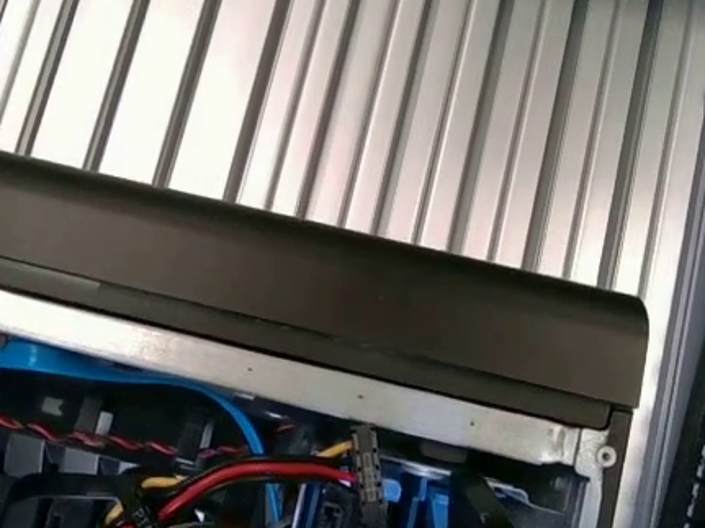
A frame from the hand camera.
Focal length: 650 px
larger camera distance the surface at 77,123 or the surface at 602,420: The surface at 77,123.
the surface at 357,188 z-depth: 352 mm.
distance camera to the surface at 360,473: 158 mm.
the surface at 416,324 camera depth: 163 mm.
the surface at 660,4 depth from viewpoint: 380 mm.
